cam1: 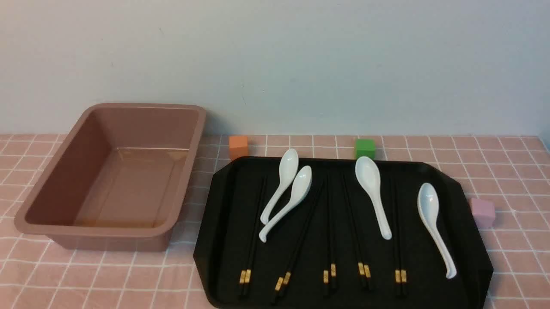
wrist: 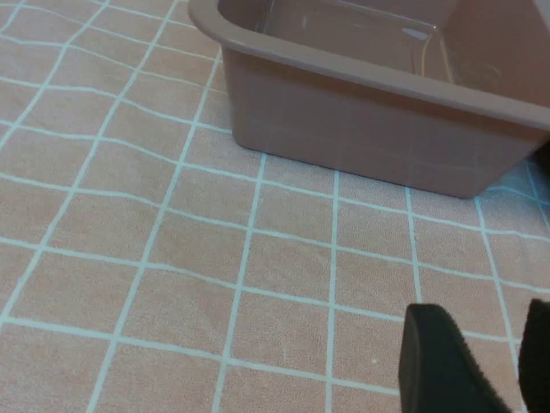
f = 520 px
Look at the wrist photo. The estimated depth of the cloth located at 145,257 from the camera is 25.5 centimeters.
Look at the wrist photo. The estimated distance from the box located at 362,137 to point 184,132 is 11.2 centimeters.
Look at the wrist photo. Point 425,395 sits 8.4 centimeters from the camera.
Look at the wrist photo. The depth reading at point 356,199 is 31.8 centimeters.
